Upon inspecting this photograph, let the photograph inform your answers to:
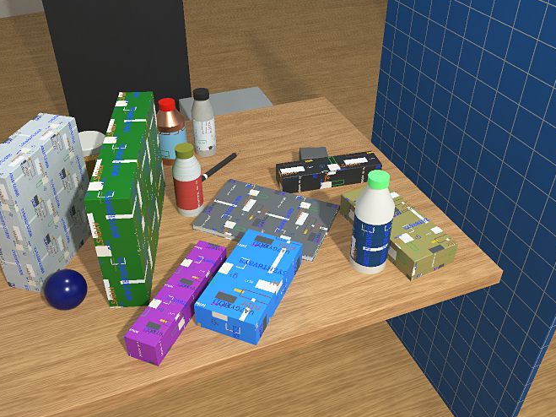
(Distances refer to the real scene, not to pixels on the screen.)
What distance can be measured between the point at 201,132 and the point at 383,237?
0.446m

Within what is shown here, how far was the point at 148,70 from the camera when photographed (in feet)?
7.406

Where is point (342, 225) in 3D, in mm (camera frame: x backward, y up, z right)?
(-948, -29, 109)

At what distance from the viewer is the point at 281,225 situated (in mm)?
931

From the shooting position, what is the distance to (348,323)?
791mm

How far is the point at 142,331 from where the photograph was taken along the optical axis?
2.350 feet

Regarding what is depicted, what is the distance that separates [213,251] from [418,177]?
65.3 cm

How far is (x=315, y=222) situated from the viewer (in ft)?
3.079

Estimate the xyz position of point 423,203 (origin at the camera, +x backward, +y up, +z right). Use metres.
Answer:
(-0.998, 0.008, 0.259)

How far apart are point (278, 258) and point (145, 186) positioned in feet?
0.718

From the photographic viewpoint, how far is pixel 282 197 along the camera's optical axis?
993 mm

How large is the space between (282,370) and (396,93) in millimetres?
781

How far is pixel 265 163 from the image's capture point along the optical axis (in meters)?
1.100

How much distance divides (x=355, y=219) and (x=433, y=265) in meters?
0.146

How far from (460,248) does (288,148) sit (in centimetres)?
41.1

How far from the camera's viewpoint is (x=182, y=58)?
228.2 centimetres

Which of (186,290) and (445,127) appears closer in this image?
(186,290)

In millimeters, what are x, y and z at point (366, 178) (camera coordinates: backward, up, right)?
(-1044, 56, 166)

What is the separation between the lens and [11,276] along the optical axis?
0.815m
